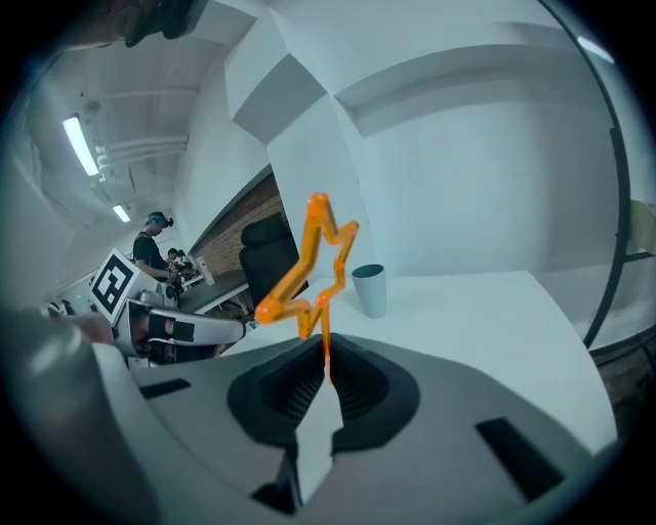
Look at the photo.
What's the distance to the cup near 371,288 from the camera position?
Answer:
~0.325 metres
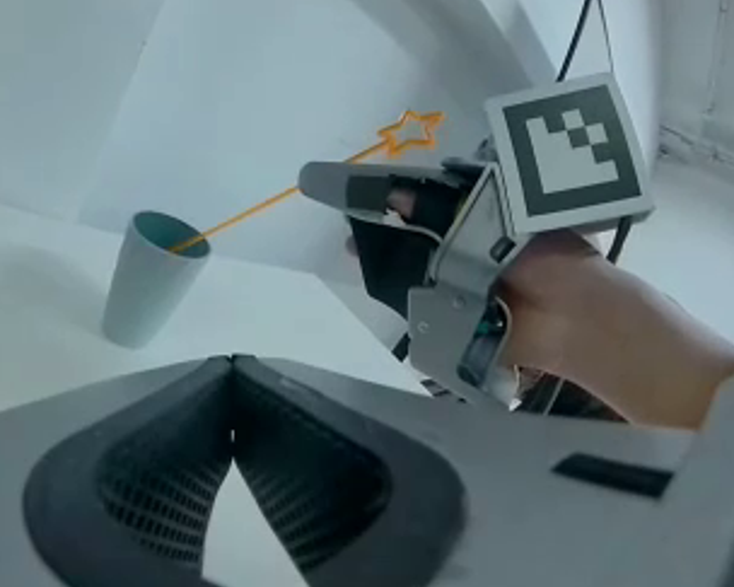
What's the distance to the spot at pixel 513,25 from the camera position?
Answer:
~0.809 metres
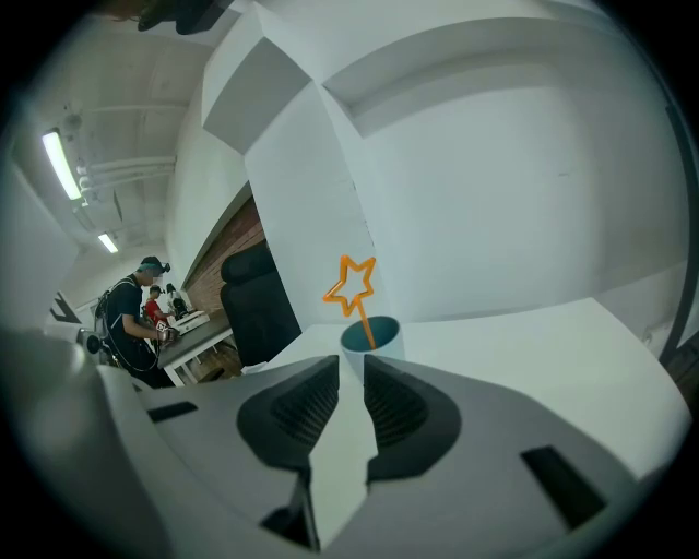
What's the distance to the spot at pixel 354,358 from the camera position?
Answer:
~0.177 metres
